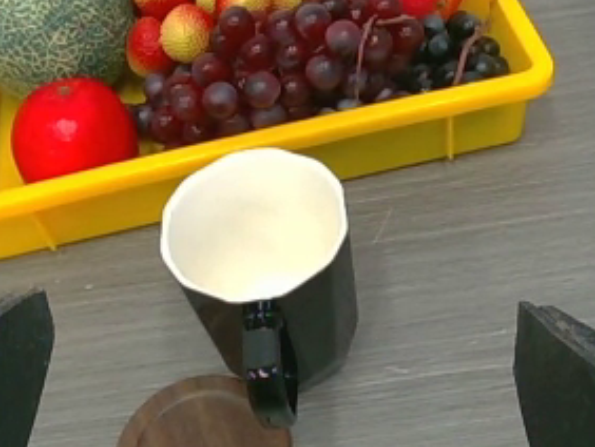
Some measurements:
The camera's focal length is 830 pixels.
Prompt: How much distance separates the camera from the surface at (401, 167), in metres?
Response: 0.515 metres

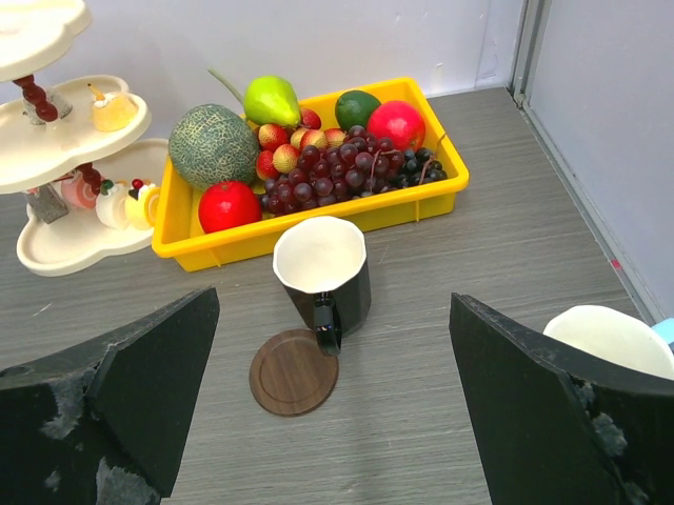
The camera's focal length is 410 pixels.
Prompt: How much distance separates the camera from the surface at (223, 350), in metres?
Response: 0.439 metres

